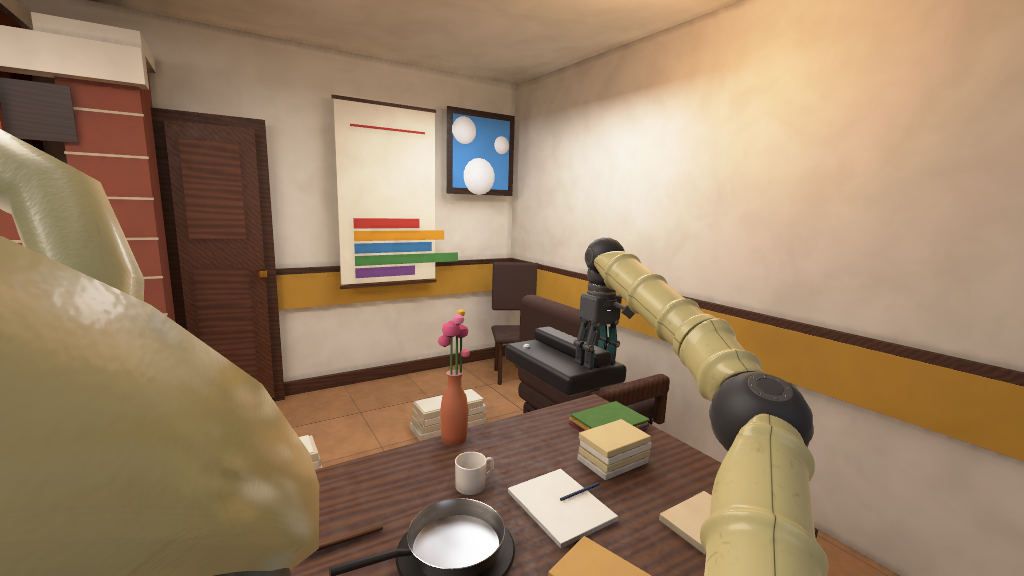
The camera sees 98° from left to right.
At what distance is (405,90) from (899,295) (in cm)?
387.6

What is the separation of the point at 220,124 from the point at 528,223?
2742 millimetres

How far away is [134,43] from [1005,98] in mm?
4294

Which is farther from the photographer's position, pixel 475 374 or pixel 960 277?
pixel 475 374

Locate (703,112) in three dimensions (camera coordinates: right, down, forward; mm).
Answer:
(1237, -1133, 2866)

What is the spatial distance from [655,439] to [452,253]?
9.849 ft

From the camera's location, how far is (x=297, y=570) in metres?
1.128

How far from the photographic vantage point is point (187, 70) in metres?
3.210

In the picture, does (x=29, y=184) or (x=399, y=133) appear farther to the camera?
(x=399, y=133)

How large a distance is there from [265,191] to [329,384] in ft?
5.815

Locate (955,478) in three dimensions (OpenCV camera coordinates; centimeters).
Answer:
(197.2, 84.7, 197.3)

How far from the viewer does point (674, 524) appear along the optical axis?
4.266 feet

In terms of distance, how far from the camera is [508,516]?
134.5 centimetres

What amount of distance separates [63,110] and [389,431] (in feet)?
9.096

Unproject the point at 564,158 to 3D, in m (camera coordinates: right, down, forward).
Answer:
(0.481, -1.187, 4.067)

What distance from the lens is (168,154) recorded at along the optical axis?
3089 millimetres

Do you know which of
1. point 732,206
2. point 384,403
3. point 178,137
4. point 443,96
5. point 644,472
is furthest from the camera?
point 443,96

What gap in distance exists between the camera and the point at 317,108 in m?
3.696

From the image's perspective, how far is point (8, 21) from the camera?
2554 mm

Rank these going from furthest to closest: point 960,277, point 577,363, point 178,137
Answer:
point 178,137 → point 960,277 → point 577,363

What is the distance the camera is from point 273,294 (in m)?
3.648

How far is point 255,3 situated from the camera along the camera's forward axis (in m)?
2.853

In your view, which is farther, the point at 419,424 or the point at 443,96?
the point at 443,96
